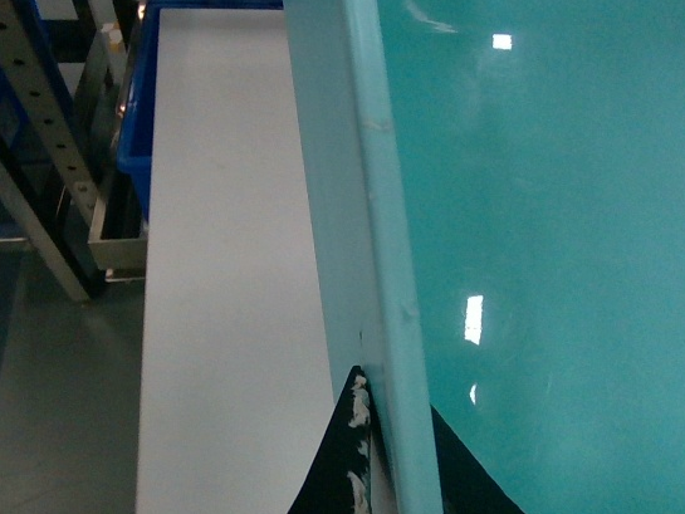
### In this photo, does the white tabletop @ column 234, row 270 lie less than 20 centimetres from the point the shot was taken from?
No.

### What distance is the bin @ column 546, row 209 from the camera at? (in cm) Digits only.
17.4

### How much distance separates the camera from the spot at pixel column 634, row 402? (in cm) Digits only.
17.2

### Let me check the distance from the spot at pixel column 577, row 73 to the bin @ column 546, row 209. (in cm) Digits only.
5.2

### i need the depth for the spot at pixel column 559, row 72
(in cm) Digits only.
18.2

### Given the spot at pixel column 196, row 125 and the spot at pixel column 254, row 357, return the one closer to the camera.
spot at pixel column 254, row 357

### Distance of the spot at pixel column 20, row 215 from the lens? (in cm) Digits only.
91.0

